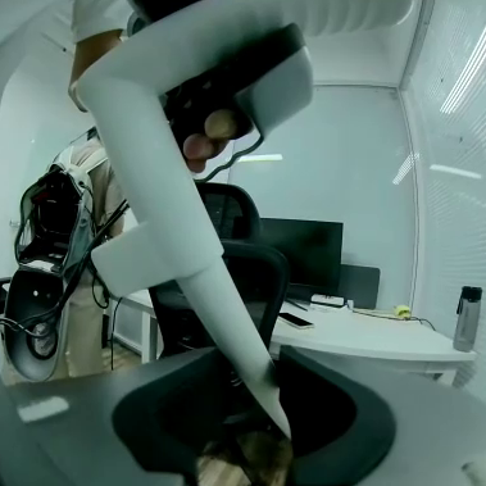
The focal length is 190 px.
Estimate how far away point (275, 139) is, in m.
1.295
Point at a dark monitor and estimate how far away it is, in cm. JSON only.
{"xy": [310, 245], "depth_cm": 100.6}
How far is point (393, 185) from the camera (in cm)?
103.0
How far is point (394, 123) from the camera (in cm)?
105.1
